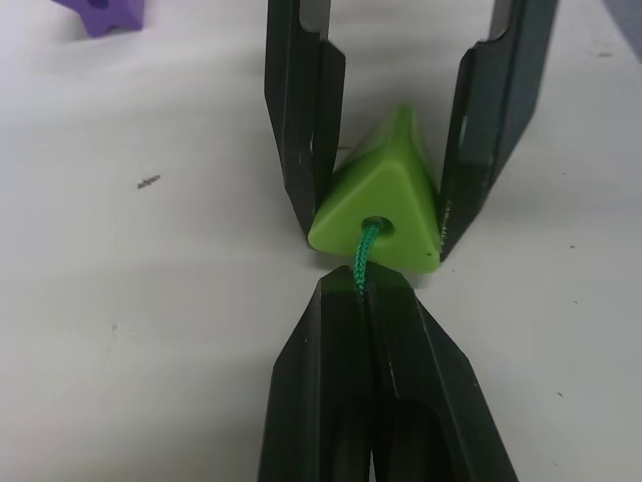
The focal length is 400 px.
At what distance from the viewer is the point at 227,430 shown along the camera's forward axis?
0.290ft

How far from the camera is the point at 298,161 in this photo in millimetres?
90

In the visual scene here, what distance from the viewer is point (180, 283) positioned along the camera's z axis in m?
0.11

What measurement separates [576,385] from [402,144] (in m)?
0.07

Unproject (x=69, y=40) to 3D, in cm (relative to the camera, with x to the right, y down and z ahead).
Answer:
(-10.8, -8.5, 16.6)

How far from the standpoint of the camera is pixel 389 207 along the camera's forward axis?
84 millimetres

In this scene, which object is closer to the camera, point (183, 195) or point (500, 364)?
point (500, 364)

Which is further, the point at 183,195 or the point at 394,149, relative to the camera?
the point at 183,195

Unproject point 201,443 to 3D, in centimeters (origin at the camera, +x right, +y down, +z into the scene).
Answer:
(-2.7, 4.6, 8.8)

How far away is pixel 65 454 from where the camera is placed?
0.294ft

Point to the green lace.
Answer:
[368,242]

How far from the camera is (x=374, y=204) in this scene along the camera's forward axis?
0.08m

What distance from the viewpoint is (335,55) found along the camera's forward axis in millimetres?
90

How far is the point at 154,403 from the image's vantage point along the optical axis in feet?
0.30

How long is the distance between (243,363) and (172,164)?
6.9 centimetres

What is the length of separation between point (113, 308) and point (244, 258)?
37 millimetres

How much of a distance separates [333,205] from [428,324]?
35mm
